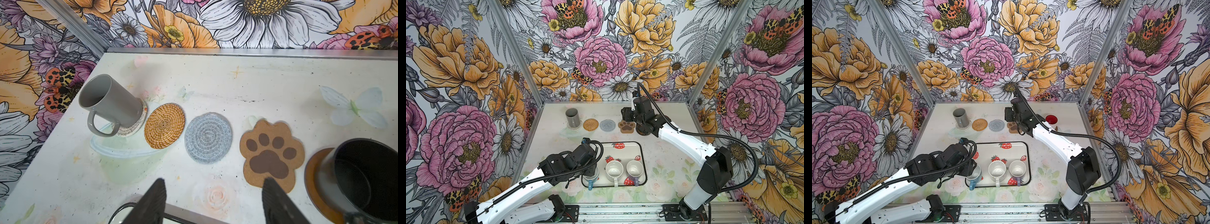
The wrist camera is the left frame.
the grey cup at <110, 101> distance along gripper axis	25.1cm
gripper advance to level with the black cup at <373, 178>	10.3cm
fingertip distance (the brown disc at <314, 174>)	26.6cm
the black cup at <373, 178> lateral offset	24.0cm right
